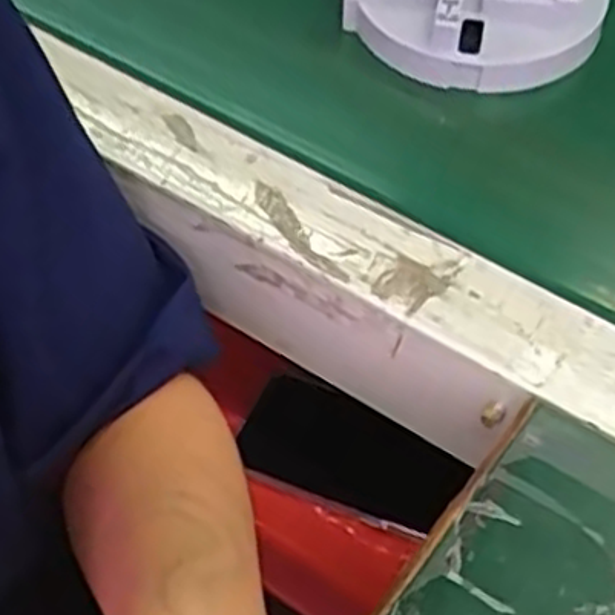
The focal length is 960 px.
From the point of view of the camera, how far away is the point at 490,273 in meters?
0.325

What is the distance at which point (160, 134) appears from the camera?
371 millimetres

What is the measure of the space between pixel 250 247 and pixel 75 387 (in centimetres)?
7.9

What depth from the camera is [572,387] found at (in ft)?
0.975

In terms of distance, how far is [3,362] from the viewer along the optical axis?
10.75 inches

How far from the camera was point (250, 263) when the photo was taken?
346 mm

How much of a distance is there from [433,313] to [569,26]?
0.146 m

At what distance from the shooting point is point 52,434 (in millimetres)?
306

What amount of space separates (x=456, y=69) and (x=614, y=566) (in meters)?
0.208

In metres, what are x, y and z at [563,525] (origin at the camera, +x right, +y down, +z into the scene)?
(0.073, 0.062, 0.268)

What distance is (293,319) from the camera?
0.354m

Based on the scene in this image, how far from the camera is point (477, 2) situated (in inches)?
15.81

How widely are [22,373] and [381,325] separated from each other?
116mm

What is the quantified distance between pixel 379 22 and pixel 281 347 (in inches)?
5.22

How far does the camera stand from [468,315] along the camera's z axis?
1.034 feet

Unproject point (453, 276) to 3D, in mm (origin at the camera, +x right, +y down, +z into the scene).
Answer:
(49, -9, 325)

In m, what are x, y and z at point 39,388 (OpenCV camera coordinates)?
(-0.080, 0.025, 0.289)
